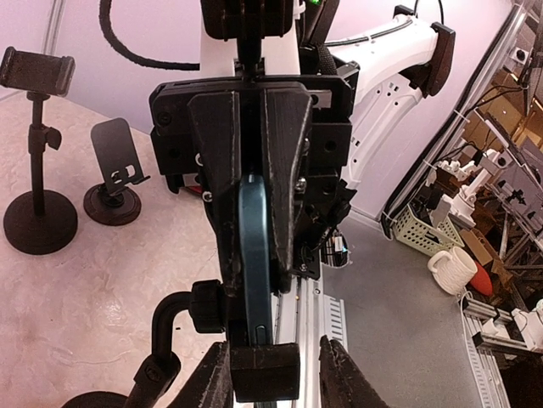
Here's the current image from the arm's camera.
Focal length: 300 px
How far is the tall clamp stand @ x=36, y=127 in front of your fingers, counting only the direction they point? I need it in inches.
approximately 7.7 in
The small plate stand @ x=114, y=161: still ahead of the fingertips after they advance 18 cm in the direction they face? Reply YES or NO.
YES
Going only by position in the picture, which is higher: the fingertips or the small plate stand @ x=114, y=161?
the small plate stand @ x=114, y=161
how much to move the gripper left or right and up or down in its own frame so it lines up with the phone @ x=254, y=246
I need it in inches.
0.2 in to the left, 1.6 in up
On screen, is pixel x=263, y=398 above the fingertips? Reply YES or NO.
NO
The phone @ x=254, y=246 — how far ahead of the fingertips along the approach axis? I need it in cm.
approximately 0.6 cm
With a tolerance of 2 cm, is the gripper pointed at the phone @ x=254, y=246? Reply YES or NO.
NO
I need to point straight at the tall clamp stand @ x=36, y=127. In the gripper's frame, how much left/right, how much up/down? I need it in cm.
25.3 cm to the left, 5.3 cm up
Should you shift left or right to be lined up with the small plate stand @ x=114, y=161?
left
